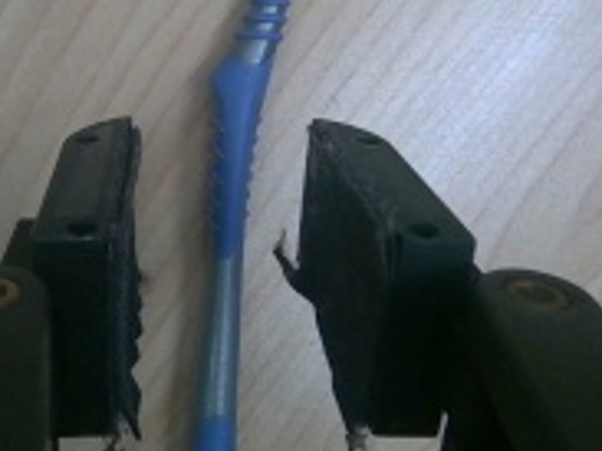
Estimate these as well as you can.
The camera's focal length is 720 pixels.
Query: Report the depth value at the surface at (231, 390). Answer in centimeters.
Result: Approx. 14 cm.
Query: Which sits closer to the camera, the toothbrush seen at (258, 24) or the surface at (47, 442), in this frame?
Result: The surface at (47, 442).
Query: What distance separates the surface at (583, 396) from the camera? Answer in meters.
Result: Approx. 0.07 m.
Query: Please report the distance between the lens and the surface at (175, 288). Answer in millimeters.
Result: Approx. 146 mm.
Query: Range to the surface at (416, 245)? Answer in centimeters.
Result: Approx. 8 cm.
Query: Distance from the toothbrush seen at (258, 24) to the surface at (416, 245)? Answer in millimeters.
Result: Approx. 73 mm.
